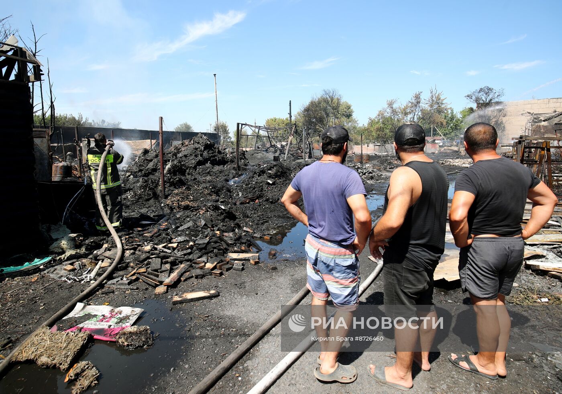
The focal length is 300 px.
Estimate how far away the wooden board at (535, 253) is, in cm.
480.5
